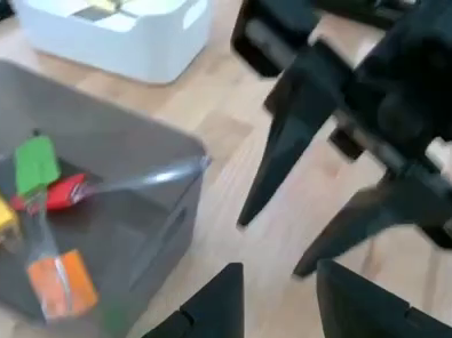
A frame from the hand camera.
lateral gap from the jaws to the smoky translucent plastic tray at pixel (x=120, y=171) - left 4.4 in
fingertip advance needed to reach the smoky translucent plastic tray at pixel (x=120, y=171) - 8.0 in
